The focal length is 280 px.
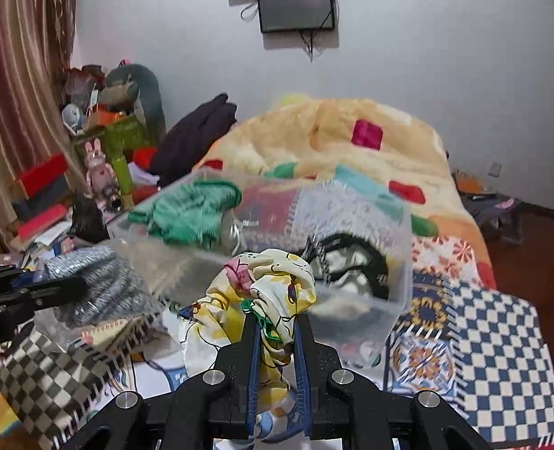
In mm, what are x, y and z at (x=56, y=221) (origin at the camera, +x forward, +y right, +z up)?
(785, -793, 37)

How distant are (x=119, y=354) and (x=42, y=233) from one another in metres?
0.88

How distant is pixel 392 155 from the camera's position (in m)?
0.71

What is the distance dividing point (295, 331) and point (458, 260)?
41.0 cm

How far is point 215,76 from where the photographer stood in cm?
155.4

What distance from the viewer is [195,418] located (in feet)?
0.18

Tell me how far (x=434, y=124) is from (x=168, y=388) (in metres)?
1.74

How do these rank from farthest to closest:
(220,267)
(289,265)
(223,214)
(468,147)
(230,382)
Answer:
(468,147) > (223,214) > (220,267) > (289,265) > (230,382)

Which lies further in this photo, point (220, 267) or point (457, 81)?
point (457, 81)

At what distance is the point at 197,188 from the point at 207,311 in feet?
0.52

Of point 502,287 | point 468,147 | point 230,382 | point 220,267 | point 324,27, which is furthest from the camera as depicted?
point 468,147

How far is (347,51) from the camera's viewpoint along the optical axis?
4.264 feet

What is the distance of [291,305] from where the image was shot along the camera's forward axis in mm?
120

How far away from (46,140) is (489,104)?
2.75m

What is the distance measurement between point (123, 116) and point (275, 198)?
1.61 m

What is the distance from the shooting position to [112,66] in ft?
5.21

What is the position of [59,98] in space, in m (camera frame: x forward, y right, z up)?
(1.453, -1.585, 0.997)

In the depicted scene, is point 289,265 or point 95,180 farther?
point 95,180

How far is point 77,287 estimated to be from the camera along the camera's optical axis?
0.15 m

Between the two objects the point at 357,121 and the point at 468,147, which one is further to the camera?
the point at 468,147

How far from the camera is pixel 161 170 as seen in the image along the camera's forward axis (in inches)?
36.59

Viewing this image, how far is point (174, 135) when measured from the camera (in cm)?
94.7

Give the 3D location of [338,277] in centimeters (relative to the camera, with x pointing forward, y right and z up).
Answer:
(22.6, 5.1, -4.3)
